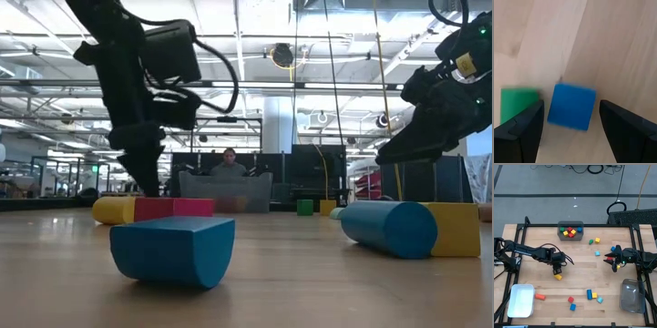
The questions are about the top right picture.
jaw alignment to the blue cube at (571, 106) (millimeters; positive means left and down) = (+1, -6)
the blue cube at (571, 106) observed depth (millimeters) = 101
